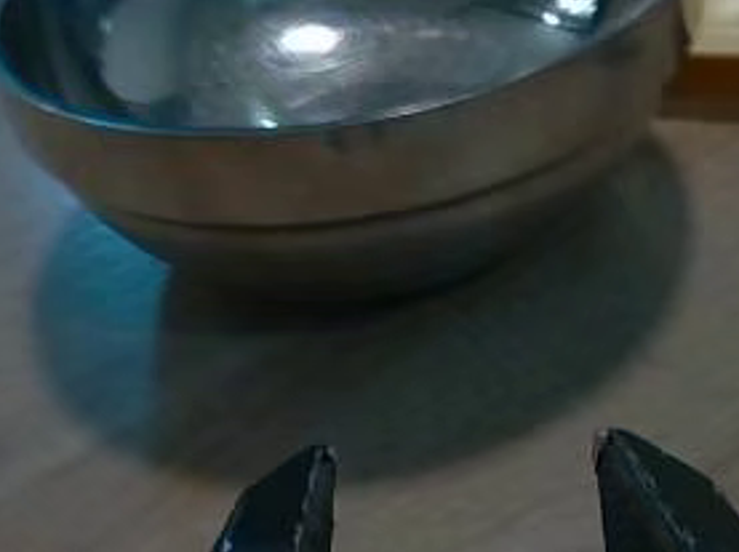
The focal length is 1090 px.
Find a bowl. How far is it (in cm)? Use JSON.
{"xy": [348, 33], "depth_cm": 28.1}
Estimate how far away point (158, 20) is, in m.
0.28
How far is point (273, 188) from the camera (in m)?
0.19
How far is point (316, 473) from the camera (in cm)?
10.7
